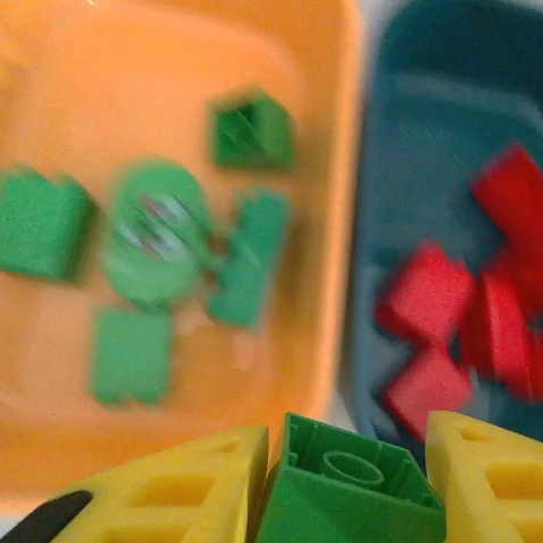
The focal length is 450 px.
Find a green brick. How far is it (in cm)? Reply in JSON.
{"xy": [351, 498], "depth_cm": 6.3}
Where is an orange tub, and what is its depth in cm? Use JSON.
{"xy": [96, 91], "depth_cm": 22.1}
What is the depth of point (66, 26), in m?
0.220
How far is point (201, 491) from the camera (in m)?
0.067
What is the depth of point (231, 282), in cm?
19.4
